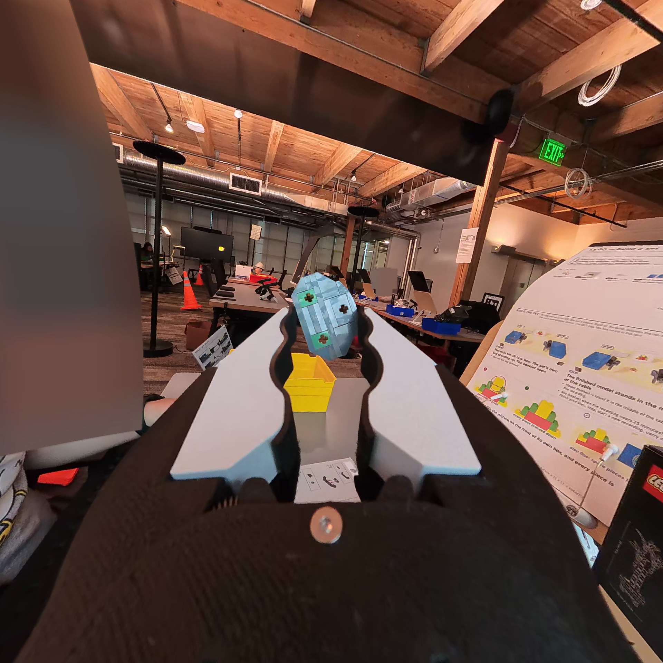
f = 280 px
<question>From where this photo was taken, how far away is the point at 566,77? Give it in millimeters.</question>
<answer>2639 mm</answer>
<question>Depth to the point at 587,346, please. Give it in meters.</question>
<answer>0.402 m</answer>
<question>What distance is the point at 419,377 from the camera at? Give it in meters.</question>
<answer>0.089 m</answer>
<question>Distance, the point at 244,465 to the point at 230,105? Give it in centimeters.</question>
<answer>321.6 cm</answer>
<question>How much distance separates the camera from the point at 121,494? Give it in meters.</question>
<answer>0.058 m</answer>
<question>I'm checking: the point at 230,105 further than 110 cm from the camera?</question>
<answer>Yep</answer>
